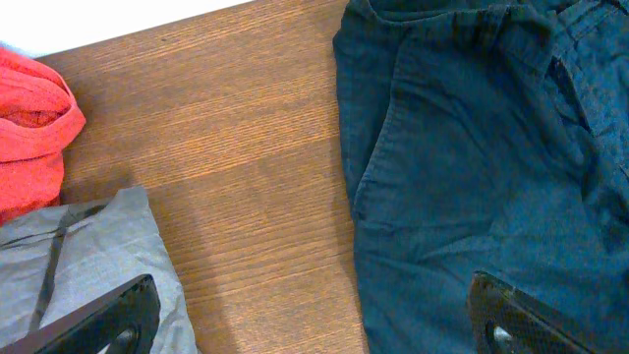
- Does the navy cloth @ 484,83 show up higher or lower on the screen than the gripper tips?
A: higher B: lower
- A
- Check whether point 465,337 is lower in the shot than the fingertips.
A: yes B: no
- A
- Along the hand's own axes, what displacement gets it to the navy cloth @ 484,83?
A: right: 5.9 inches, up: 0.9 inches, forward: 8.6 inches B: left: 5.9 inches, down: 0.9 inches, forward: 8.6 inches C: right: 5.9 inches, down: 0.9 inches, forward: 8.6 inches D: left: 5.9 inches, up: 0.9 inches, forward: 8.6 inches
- A
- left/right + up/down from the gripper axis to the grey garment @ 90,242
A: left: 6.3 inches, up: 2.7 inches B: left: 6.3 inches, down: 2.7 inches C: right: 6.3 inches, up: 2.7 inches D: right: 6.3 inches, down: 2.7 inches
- B
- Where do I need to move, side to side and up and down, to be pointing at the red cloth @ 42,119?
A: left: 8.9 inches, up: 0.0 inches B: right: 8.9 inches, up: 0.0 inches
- A
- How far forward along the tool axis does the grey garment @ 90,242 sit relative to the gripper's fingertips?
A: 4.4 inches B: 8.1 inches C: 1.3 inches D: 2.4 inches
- A
